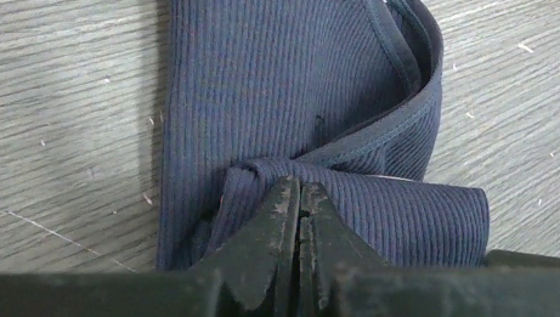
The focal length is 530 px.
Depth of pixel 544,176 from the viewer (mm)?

Approximately 236 mm

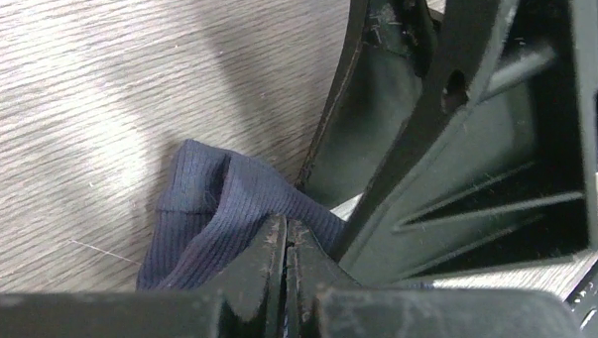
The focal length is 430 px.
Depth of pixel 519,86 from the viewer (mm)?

Approximately 105 mm

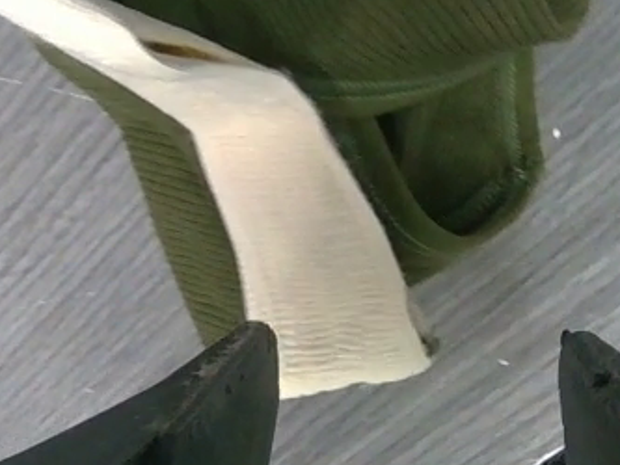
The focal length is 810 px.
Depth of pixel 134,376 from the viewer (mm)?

Approximately 208 mm

